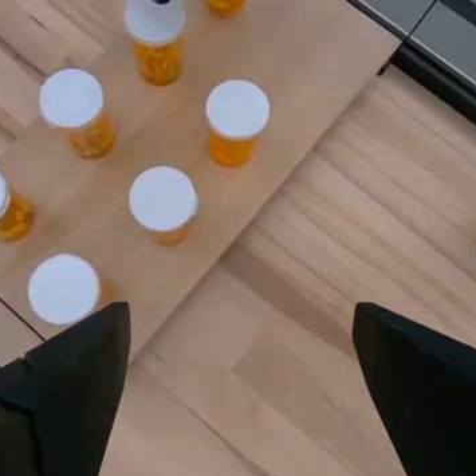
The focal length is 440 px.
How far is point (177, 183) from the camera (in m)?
0.298
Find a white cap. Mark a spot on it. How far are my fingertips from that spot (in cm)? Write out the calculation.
Where the fingertips would meet: at (248, 318), depth ≈ 10.9 cm
White cap: at (238, 102), depth ≈ 31.2 cm
Ahead = object depth − fingertip depth = 31.2 − 10.9 = 20.3 cm
Right of the fingertips ≈ 1.2 cm
Down from the fingertips ≈ -11.9 cm
Total distance = √(ahead² + right² + down²) = √(20.3² + 1.2² + (-11.9)²) = 23.6 cm
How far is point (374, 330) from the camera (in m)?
0.096
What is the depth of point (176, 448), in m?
0.367
